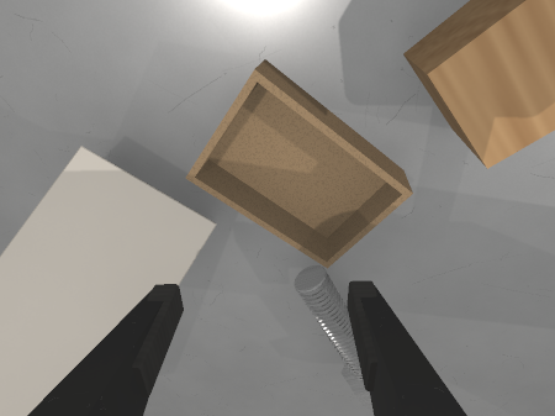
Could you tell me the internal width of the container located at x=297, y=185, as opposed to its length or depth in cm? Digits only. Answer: 5.1
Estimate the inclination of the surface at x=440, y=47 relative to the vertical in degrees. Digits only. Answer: 0
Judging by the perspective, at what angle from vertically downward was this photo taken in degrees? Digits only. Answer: 34
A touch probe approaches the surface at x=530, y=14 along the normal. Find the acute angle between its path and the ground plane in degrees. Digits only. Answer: 90
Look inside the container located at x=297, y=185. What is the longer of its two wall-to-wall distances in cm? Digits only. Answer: 7.4
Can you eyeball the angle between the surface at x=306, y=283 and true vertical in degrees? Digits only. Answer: 1
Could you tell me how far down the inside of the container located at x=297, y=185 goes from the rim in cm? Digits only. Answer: 1.9
